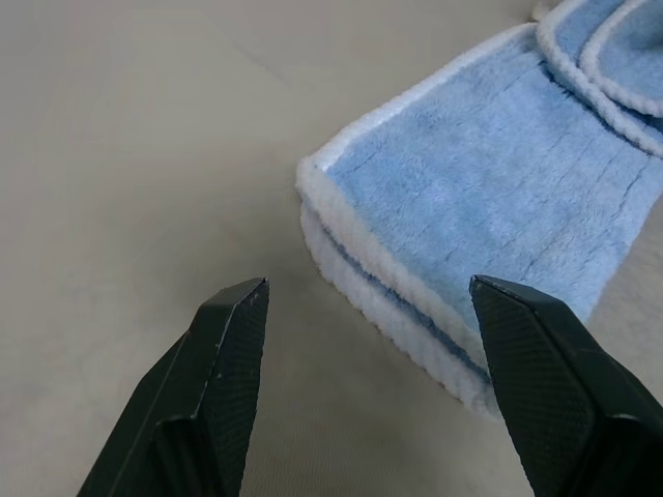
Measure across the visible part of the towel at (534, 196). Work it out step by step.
Real size ≈ 9.7 cm
Endpoints: (414, 87), (616, 270)
Size in the image = √((616 - 414)² + (270 - 87)²) = 273 px
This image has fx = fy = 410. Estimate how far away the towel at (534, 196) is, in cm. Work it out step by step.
Depth = focal length × real size / size in the image = 410 × 9.7 / 273 = 14.6 cm
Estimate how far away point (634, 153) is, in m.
0.162
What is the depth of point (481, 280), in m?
0.099
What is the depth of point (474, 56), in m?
0.176
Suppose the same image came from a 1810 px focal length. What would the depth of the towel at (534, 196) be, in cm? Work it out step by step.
Depth = focal length × real size / size in the image = 1810 × 9.7 / 273 = 64.3 cm
